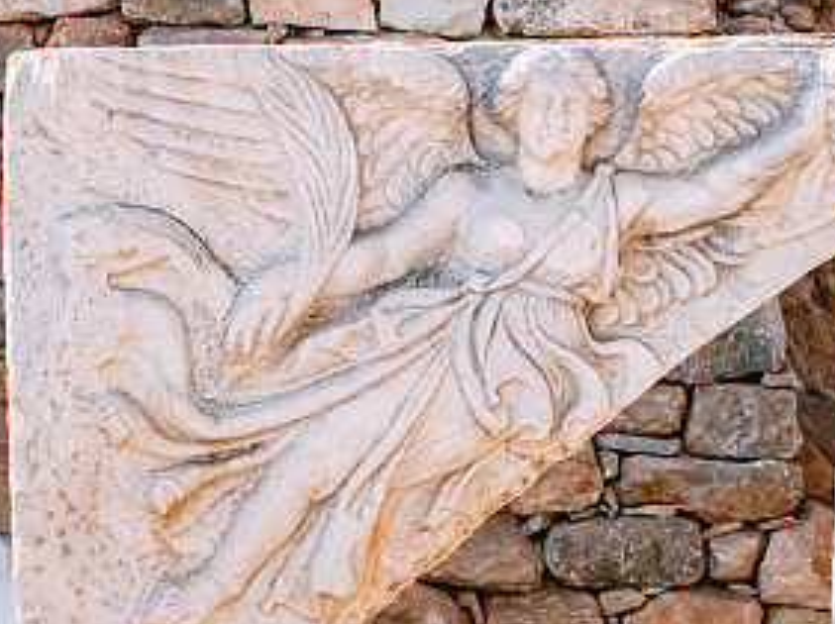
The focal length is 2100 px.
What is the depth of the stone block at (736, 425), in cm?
616.0
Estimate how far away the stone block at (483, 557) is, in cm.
610.2
